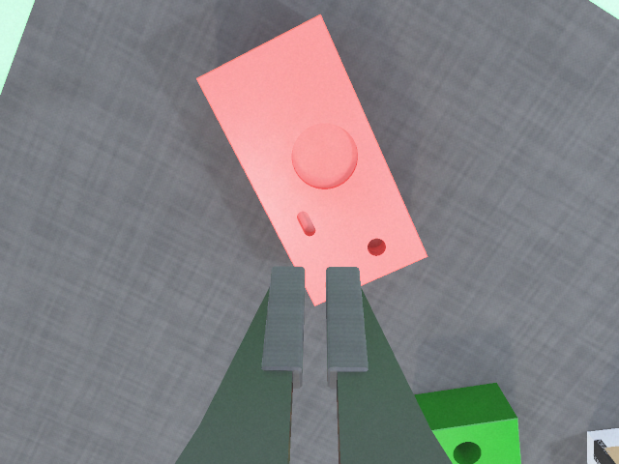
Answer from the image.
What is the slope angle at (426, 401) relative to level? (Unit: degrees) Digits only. 90
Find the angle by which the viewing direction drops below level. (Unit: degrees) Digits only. 73
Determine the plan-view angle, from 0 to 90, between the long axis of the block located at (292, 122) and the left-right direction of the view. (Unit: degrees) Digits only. 64
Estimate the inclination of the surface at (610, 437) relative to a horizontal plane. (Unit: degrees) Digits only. 90
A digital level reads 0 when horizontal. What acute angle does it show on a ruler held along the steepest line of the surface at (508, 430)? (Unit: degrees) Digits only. 0
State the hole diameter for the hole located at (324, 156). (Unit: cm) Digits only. 3
